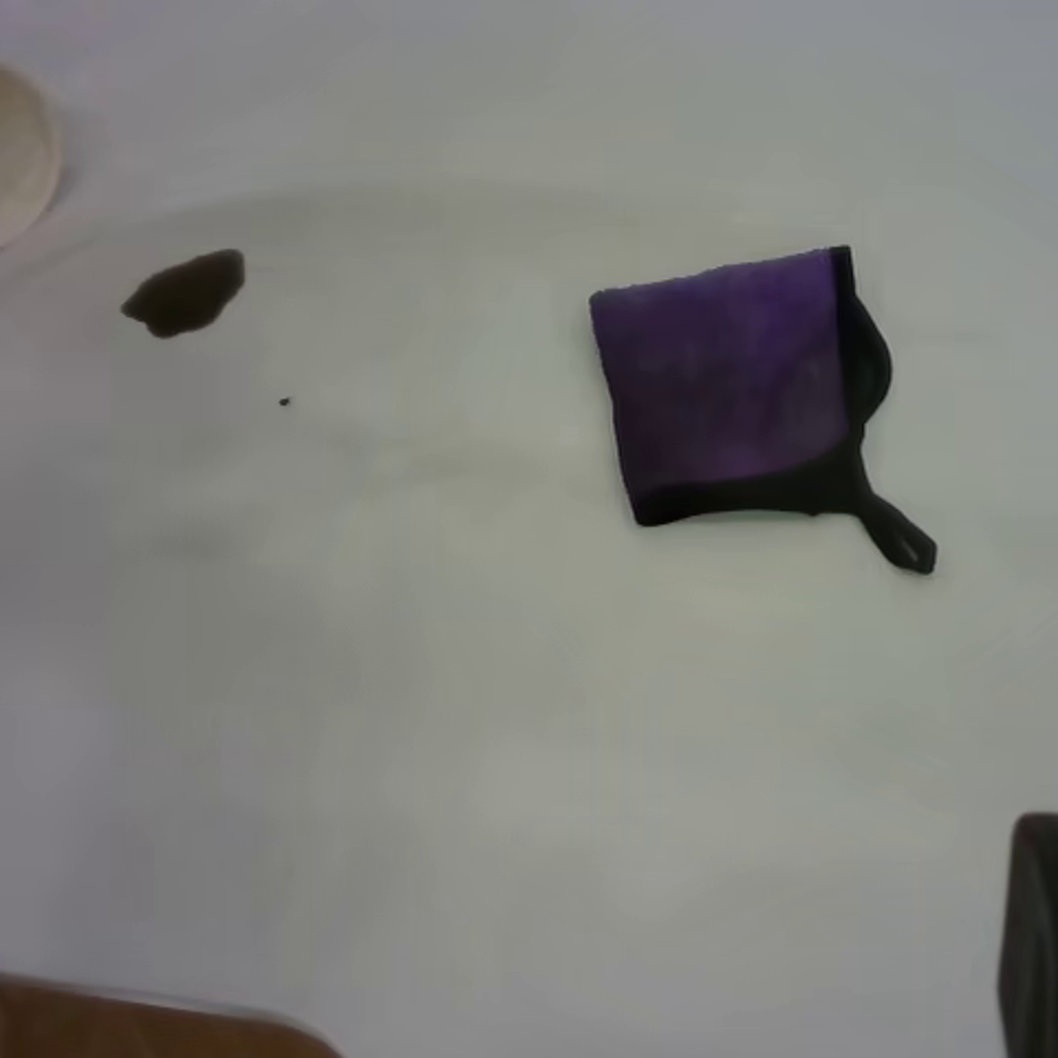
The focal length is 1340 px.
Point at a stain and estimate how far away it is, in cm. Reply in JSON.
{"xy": [181, 289], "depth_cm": 59.9}
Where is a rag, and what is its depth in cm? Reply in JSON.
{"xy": [730, 386], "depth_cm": 56.5}
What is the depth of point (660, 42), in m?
0.681
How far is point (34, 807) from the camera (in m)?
0.484
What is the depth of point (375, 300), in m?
0.598
